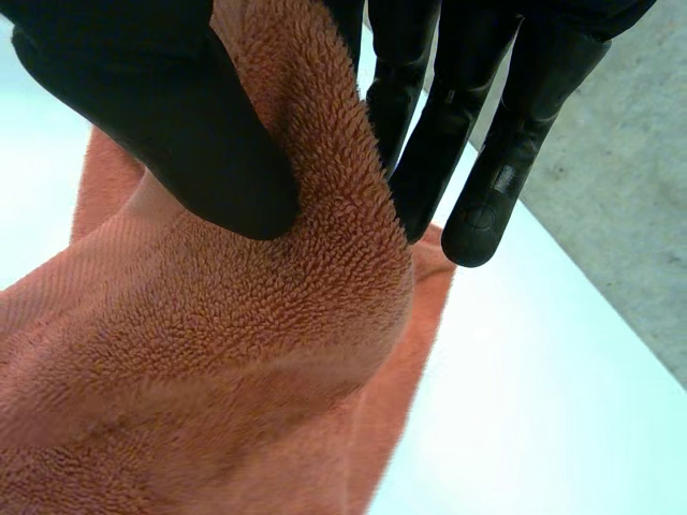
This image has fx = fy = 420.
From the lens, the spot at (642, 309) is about 64.0 centimeters away.
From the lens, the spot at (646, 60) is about 57.4 centimeters away.
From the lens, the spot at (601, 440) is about 41.7 centimeters away.
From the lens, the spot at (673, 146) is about 57.6 centimeters away.
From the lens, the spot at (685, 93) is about 55.7 centimeters away.
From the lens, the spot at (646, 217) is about 61.2 centimeters away.
